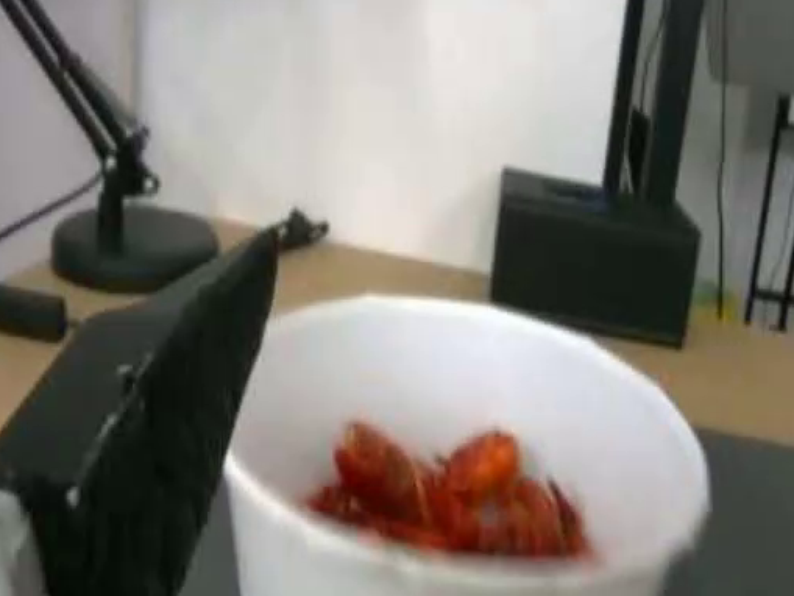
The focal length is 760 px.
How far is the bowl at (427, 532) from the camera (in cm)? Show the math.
Physical size ≈ 18.5 cm
Edge pixels: (234, 526), (694, 541)
Apparent size = √((694 - 234)² + (541 - 526)²) = 460 px
Depth = focal length · physical size / apparent size = 760 · 18.5 / 460 = 30.6 cm
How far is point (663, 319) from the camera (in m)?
0.757
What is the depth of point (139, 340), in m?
0.092
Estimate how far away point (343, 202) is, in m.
0.872
